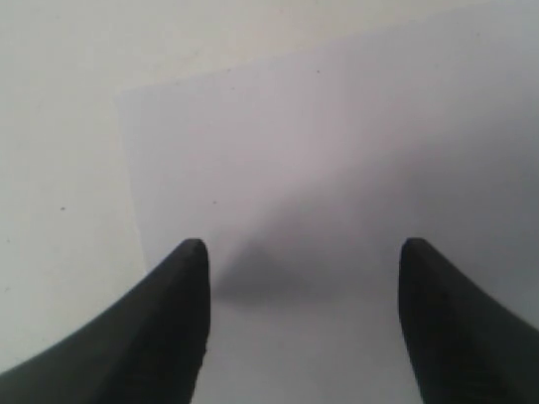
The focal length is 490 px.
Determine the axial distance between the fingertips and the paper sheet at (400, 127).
1.4 inches

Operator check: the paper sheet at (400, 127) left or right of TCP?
right

